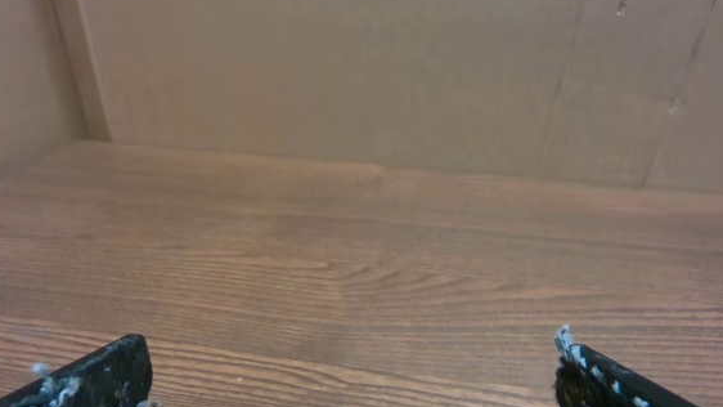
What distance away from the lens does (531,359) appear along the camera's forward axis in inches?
12.25

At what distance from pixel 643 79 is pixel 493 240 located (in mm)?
300

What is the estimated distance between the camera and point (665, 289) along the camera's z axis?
0.388 m

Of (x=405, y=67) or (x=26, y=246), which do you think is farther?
(x=405, y=67)

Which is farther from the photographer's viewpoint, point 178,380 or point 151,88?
point 151,88

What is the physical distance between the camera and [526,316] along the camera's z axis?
1.154 ft

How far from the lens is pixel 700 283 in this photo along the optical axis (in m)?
0.395

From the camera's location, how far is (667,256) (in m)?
0.436

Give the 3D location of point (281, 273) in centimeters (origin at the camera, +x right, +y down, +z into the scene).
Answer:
(-7.6, 6.6, 39.4)

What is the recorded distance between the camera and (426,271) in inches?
15.92

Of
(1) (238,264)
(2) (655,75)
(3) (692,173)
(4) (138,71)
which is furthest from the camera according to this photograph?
(4) (138,71)

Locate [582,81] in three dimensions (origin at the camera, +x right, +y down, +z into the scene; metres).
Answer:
(0.285, -0.157, 0.540)

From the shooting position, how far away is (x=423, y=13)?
1.743 ft

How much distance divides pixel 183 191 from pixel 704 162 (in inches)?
27.40

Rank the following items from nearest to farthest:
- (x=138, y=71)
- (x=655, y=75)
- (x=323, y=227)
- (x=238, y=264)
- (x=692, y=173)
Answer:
(x=238, y=264), (x=323, y=227), (x=655, y=75), (x=692, y=173), (x=138, y=71)

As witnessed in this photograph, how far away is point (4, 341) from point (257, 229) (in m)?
0.229

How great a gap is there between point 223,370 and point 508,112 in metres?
0.474

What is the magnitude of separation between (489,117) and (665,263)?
27.3 centimetres

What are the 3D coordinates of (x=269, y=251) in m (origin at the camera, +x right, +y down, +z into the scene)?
(-0.094, 0.049, 0.425)

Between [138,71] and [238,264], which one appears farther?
[138,71]

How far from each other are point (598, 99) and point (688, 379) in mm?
369

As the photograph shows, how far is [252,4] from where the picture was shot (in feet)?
1.828

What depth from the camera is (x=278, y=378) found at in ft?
0.955
